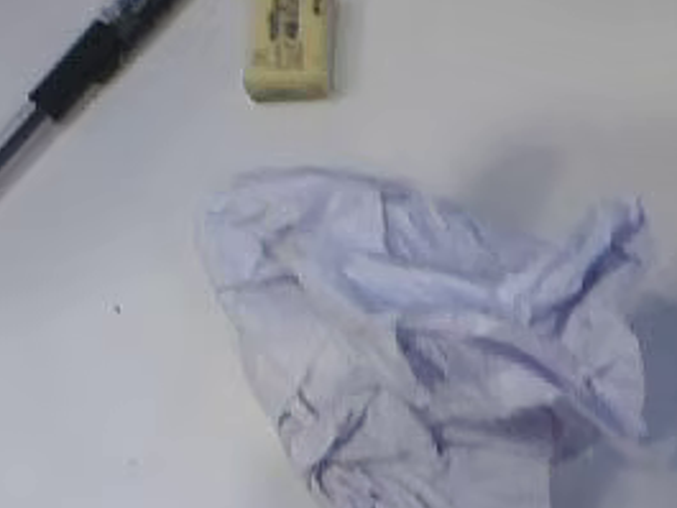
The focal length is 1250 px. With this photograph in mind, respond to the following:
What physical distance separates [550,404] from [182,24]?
0.159 m

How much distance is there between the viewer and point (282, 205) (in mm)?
290

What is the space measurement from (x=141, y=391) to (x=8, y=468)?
4.0cm

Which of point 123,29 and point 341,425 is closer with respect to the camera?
point 341,425

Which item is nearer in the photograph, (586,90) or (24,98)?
(586,90)

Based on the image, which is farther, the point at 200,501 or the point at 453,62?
the point at 453,62

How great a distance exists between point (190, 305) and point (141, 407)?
0.030m

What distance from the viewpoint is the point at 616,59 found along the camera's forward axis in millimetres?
331

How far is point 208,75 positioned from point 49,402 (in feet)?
0.333

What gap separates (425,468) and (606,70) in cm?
12.0

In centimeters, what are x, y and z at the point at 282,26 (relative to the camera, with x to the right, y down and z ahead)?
(-1.5, -6.1, 34.1)

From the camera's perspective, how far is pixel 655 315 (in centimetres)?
30.1

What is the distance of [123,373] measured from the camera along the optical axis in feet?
1.059

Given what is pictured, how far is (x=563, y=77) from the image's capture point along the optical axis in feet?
1.091

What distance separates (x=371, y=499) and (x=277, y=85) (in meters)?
0.116

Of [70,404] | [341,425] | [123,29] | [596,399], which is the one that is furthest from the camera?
[123,29]

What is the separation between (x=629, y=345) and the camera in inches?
10.04

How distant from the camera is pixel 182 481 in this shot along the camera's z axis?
308 millimetres

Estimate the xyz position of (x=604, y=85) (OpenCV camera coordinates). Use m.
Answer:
(0.068, -0.043, 0.329)

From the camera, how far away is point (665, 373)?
0.967ft

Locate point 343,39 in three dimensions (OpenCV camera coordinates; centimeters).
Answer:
(0.1, -5.9, 35.1)

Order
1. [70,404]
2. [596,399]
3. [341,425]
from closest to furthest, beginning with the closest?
[596,399] < [341,425] < [70,404]

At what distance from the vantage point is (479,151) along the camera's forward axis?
1.079 ft
